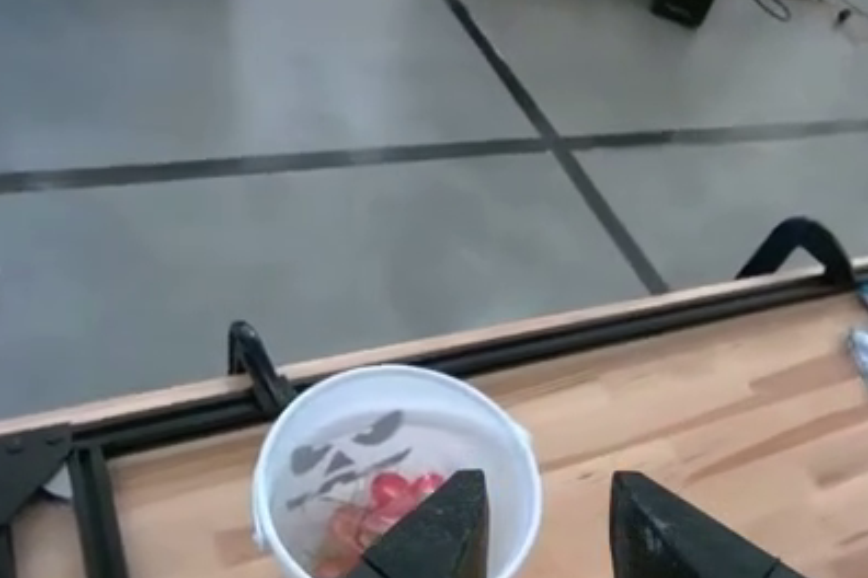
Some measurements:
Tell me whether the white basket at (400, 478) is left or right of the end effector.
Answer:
left
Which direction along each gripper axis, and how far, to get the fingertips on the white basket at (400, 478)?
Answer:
0.068 metres to the left / 0.153 metres down / 0.303 metres forward
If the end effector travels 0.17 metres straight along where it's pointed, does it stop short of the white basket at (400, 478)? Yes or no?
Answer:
Yes
